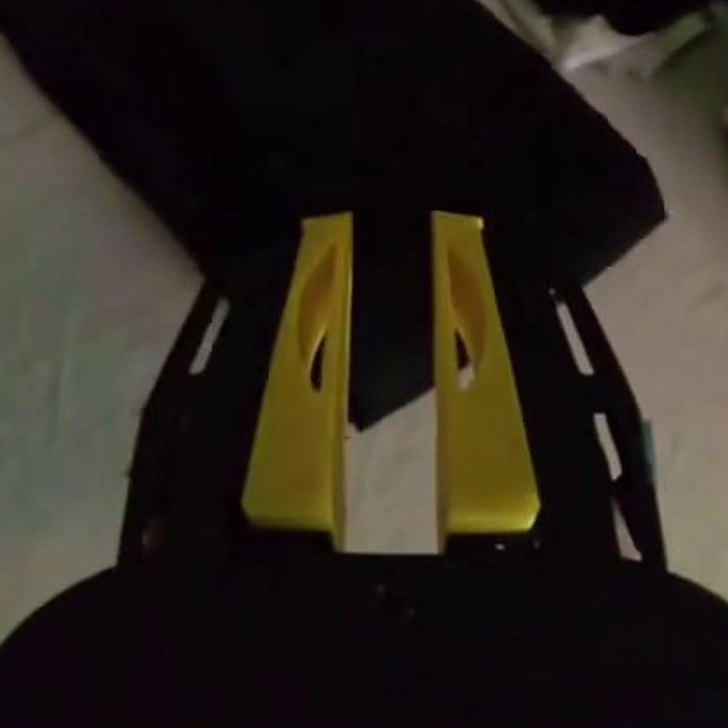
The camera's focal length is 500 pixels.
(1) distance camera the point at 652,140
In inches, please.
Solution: roughly 11.6 in
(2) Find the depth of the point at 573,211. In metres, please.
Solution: roughly 0.245 m
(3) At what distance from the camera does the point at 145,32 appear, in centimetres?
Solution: roughly 23.4 cm
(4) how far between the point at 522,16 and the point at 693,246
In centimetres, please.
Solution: roughly 20.7 cm
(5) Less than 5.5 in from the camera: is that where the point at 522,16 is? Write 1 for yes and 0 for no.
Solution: 0
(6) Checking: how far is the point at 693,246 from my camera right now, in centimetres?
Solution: roughly 28.5 cm
